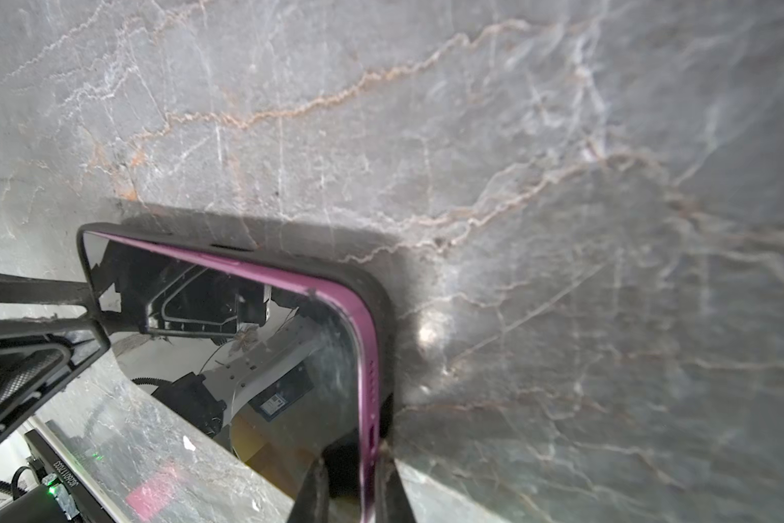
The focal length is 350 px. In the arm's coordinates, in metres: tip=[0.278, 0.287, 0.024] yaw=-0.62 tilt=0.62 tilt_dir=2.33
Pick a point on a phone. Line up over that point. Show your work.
Phone: pixel (250, 336)
Spot straight below the gripper: (345, 479)
Error right in the image ≈ -0.036 m
Error up in the image ≈ 0.030 m
Image right, in the arm's axes = (cos(yaw), sin(yaw)) = (cos(-0.62), sin(-0.62)) = (0.814, -0.581)
Image up, in the arm's axes = (-sin(yaw), cos(yaw)) = (0.581, 0.814)
Move = error right × image right + error up × image up = -0.036 × (0.814, -0.581) + 0.030 × (0.581, 0.814) = (-0.012, 0.045) m
New position = tip + move = (0.278, 0.287) + (-0.012, 0.045) = (0.266, 0.332) m
Length of the move = √((-0.012)² + 0.045²) = 0.047 m
Lined up to begin with (within 0.02 m)? 0.047 ≥ 0.02, so no
